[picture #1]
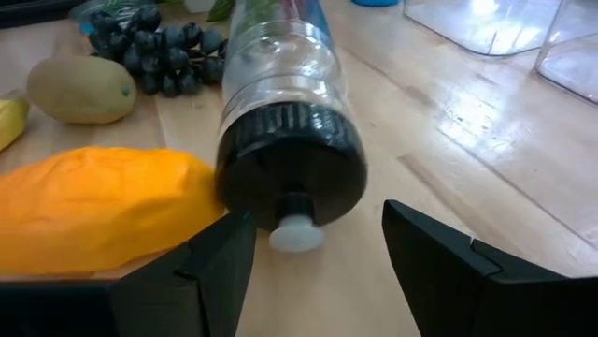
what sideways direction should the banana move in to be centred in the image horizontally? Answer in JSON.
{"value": "right"}
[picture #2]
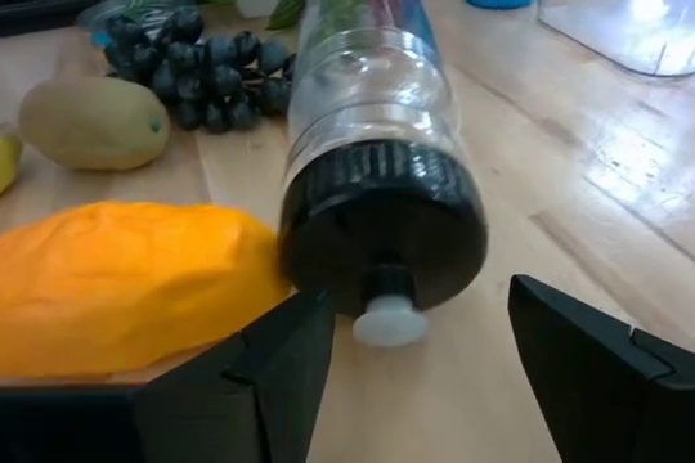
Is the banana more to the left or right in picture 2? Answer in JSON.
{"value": "left"}
